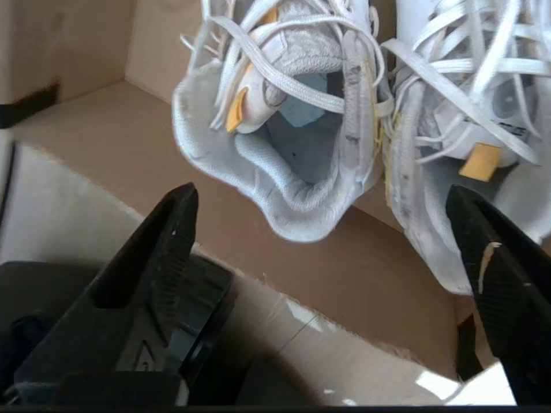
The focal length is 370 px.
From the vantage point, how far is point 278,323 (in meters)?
0.438

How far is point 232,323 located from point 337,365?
0.137 m

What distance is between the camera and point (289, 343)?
447mm

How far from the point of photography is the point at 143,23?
0.286 metres

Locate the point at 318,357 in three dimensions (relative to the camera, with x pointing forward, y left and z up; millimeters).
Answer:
(444, -52, -182)

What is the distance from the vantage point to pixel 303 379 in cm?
46.7

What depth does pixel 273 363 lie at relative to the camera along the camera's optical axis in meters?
0.469

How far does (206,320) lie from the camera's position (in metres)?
0.360

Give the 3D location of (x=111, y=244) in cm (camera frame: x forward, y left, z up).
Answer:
(46.4, 20.1, -4.7)

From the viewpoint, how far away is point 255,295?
0.432m

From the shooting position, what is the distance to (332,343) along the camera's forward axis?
424mm
